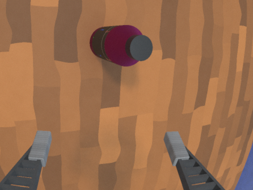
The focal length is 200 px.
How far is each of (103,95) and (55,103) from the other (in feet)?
0.288

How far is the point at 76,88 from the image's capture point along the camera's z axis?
1.101 ft

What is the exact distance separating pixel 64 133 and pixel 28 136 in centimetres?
6.7

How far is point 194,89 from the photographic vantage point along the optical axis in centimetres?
45.5

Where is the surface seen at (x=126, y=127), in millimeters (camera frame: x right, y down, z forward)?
(1, 66, 403)

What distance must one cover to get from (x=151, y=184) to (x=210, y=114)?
0.769 feet

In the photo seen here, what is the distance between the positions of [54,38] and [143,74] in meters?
0.176

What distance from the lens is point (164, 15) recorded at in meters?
0.369

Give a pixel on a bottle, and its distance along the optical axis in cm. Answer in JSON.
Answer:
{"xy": [120, 45], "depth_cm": 23.7}

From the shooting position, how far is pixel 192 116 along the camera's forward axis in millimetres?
477

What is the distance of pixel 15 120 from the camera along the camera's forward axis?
0.999 feet

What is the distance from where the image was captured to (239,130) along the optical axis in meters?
0.610

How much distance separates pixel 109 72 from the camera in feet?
1.160

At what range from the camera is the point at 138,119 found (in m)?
0.409

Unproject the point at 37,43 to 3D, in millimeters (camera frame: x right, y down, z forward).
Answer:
(-137, -80, 287)
